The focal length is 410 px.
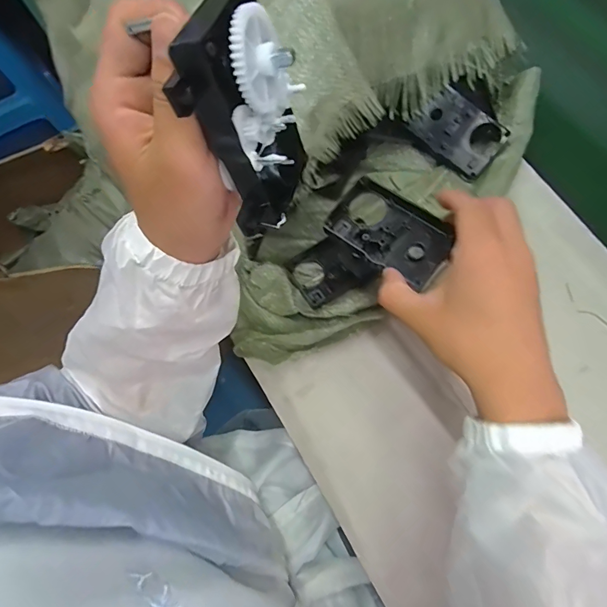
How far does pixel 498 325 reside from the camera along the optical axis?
0.26 m

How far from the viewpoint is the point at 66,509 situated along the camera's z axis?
21.1 cm

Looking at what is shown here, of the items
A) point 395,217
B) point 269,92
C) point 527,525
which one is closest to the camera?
point 269,92

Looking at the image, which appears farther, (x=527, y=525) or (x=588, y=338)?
(x=588, y=338)

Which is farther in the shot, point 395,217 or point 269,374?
point 269,374

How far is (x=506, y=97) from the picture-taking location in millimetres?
481

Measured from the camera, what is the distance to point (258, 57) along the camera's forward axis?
6.96 inches

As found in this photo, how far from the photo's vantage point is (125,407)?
0.33 metres

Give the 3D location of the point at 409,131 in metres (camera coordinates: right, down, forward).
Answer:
(0.119, -0.194, 0.465)

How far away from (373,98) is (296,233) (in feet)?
0.52

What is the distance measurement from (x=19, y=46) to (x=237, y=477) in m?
1.30

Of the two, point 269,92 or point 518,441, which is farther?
point 518,441

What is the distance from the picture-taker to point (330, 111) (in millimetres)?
364

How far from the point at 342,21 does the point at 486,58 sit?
0.595 feet

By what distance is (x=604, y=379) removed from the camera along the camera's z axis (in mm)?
417

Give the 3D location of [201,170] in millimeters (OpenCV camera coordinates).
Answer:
(-49, -64, 198)

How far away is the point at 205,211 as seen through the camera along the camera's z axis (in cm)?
21.2

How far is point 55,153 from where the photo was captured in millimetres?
961

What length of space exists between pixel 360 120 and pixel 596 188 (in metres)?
1.09

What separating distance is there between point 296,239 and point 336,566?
1.134 feet

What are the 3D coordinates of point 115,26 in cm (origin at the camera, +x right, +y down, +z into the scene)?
(-8.4, -12.3, 18.4)

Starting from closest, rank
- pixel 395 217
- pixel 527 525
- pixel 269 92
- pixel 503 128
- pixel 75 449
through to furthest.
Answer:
pixel 269 92 → pixel 527 525 → pixel 75 449 → pixel 395 217 → pixel 503 128

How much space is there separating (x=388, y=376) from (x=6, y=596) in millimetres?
339
